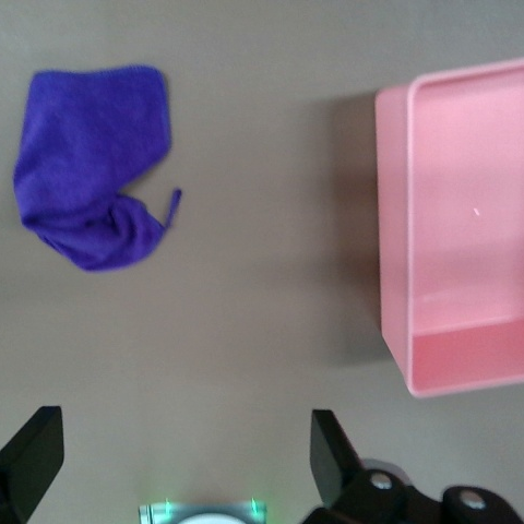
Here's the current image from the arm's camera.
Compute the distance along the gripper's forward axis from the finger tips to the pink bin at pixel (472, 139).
30.7 cm
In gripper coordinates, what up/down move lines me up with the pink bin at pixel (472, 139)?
up 16.0 cm
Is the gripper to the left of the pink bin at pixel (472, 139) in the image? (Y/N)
Y
